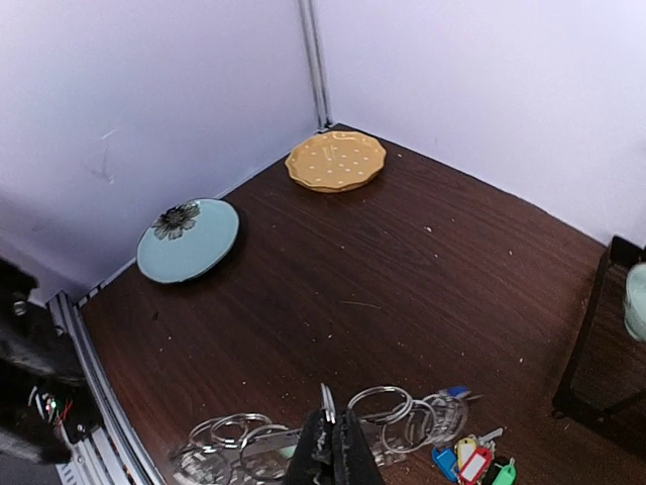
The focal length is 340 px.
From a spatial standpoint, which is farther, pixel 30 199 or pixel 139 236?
pixel 139 236

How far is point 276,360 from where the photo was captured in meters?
0.42

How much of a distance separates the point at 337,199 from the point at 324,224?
0.07 metres

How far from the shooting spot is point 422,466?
12.05 inches

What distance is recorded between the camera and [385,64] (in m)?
0.61

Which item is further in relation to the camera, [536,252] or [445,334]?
[536,252]

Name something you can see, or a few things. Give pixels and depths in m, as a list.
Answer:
- yellow plate [335, 161]: 0.674 m
- pale blue plate [189, 239]: 0.573 m

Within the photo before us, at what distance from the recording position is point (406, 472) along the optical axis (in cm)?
30.4

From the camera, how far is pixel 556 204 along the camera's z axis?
1.670 feet

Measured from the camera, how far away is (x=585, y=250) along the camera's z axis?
461mm

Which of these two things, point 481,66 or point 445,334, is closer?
point 445,334

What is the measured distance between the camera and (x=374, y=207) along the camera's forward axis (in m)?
0.58

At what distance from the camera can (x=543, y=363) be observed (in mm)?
357

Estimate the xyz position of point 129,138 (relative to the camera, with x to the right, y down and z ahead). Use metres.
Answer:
(-0.354, -0.180, 0.526)

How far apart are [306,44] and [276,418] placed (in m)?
0.73

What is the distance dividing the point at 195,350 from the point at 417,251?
35.5 centimetres

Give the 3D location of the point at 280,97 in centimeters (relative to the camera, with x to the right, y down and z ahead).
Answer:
(-10.7, -32.0, 72.4)

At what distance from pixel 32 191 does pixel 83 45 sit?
0.832ft
